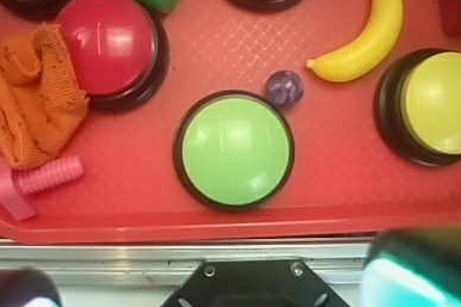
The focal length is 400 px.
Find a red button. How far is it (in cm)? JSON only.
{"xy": [109, 42], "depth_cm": 25.9}
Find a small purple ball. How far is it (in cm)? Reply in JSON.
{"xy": [284, 88], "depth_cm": 27.1}
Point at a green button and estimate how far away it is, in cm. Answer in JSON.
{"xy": [234, 151], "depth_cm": 26.2}
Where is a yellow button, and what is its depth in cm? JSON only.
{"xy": [449, 103], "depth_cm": 26.2}
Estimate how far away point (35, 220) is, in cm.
28.4
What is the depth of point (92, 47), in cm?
25.8
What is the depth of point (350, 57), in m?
0.276
